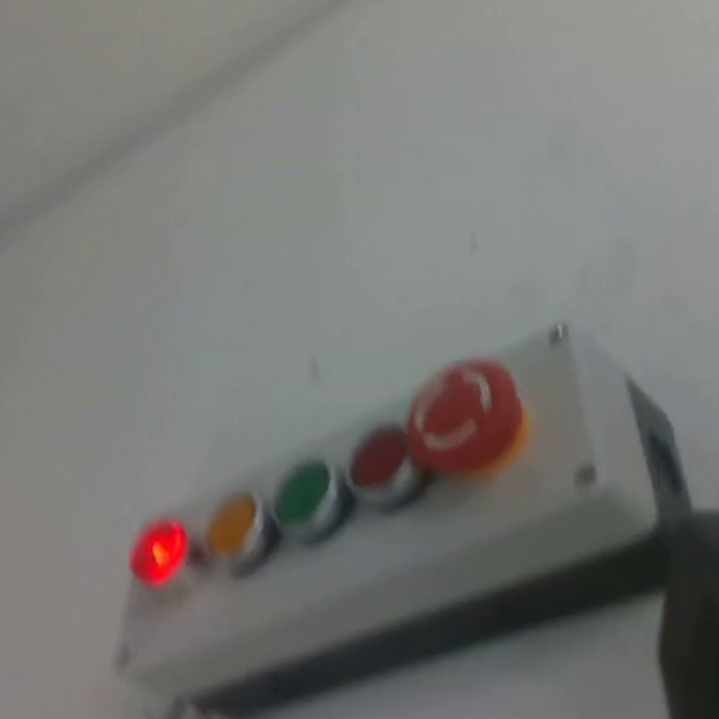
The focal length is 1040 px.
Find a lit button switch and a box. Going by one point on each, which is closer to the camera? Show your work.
Lit button switch: at (160, 551), depth ~ 38.6 cm
Box: at (408, 574), depth ~ 32.4 cm
Depths: 32.4 < 38.6
Answer: box
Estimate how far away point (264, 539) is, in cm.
36.2
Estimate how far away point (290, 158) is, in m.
0.693
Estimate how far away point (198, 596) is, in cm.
37.7
